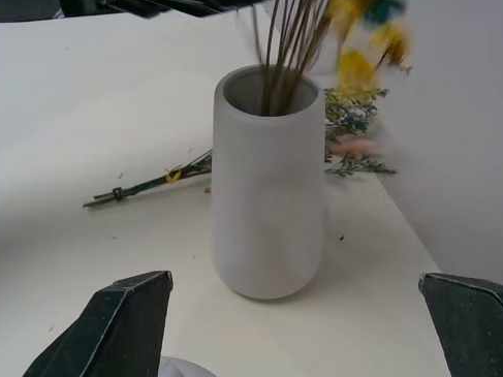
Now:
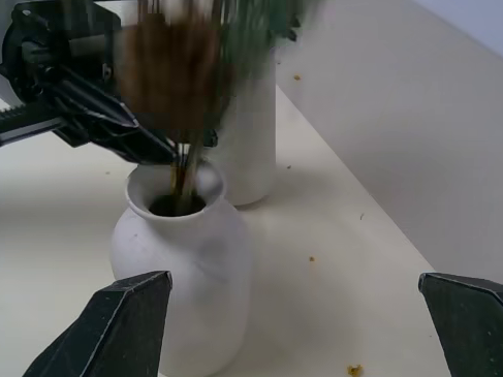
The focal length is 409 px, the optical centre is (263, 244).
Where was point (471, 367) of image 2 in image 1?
on the gripper
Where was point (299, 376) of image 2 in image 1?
out of view
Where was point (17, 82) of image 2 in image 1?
moved
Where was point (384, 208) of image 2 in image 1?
hidden
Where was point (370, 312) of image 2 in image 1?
out of view
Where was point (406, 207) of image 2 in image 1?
hidden
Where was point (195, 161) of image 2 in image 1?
moved
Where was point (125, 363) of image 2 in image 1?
on the gripper
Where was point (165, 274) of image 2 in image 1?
on the gripper
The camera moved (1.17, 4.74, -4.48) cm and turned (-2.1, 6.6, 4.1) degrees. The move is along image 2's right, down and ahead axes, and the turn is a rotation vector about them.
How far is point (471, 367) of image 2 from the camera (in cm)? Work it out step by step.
Same point in image 1: it moves with the camera, so can't triangulate
Depth: about 8.2 cm
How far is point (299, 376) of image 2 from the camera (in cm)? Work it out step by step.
Same point in image 1: out of view, so can't triangulate
Depth: about 25.0 cm
